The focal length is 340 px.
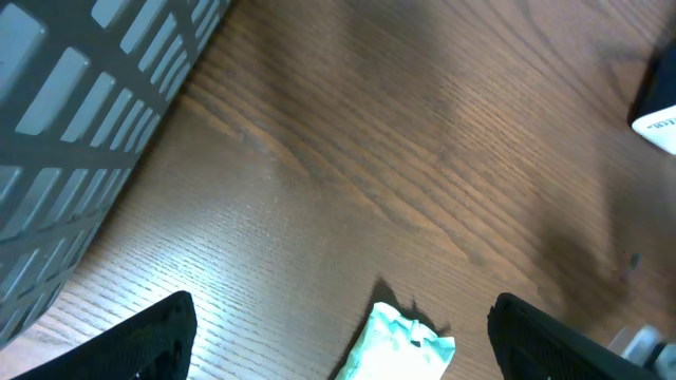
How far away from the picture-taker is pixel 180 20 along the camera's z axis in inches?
5.95

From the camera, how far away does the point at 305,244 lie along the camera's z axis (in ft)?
0.906

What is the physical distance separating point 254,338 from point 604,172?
368mm

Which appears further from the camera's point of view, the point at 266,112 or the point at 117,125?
the point at 266,112

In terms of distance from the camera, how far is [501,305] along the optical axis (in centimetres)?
9.0

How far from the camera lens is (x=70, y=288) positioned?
0.785 ft

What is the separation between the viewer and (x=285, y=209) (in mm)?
273

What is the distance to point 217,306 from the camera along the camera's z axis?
0.261 meters

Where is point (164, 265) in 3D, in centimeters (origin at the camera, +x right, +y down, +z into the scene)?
(-13.1, 5.5, 25.3)

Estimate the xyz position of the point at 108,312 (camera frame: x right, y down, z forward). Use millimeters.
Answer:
(-168, 88, 245)

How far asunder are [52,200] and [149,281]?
146 millimetres

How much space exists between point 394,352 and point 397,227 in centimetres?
9.8

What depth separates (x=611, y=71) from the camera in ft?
1.130

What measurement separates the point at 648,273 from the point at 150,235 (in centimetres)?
47.6

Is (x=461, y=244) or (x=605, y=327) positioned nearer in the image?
(x=461, y=244)

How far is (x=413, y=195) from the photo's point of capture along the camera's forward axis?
11.69 inches

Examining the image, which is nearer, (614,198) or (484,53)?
(484,53)
